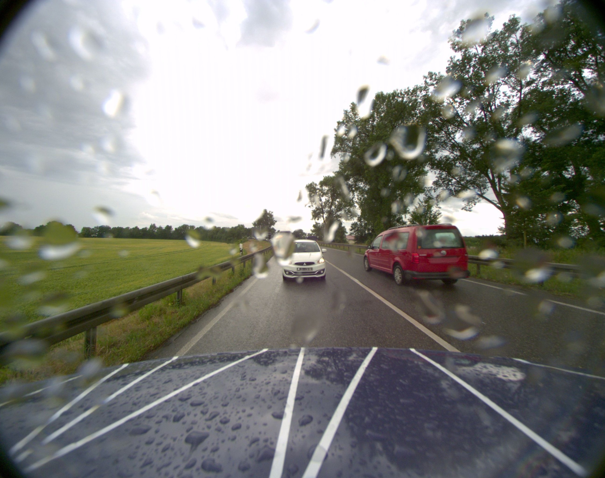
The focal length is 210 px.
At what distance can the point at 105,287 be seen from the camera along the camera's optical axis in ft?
39.2

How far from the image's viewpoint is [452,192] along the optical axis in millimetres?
35591

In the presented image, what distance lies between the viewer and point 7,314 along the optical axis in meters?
7.21

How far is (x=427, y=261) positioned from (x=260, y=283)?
5614mm

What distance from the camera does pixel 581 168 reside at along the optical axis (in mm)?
24895

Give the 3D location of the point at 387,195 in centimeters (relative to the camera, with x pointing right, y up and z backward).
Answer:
(1542, 847, -3912)

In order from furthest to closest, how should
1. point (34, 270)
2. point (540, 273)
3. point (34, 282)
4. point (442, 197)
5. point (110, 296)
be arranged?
point (442, 197), point (34, 270), point (34, 282), point (110, 296), point (540, 273)

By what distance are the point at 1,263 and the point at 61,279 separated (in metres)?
15.9

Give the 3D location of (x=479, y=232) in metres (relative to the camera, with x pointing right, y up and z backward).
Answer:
(3.56, 0.17, -4.31)

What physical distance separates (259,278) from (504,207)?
59.1 ft

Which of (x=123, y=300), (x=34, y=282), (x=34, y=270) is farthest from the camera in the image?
(x=34, y=270)

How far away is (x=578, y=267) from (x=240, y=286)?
14.7m

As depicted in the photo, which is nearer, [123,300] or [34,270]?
[123,300]

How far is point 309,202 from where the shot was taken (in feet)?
214

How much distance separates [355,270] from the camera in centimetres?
1083

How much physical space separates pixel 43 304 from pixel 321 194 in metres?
66.8

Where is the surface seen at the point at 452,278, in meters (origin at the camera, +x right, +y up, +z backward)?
(3.02, -0.75, -4.32)

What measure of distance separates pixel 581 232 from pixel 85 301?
138 feet

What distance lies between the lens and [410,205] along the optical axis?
54834 millimetres

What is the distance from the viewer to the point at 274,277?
9245mm

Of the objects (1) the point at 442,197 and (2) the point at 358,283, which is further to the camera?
(1) the point at 442,197

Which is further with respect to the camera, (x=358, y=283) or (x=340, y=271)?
(x=340, y=271)

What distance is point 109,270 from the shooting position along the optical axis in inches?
693
